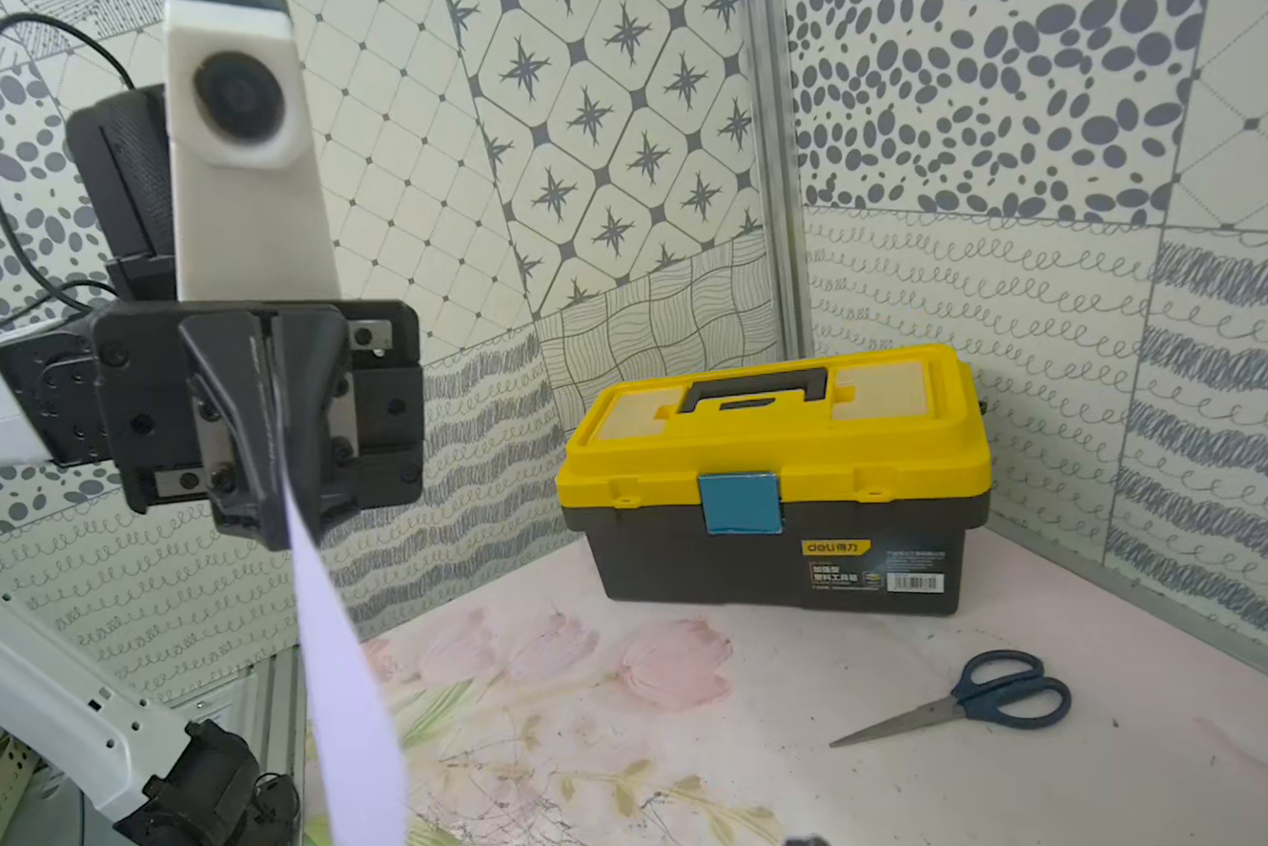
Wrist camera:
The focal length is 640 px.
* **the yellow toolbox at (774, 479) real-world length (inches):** 14
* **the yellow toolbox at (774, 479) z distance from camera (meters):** 0.53
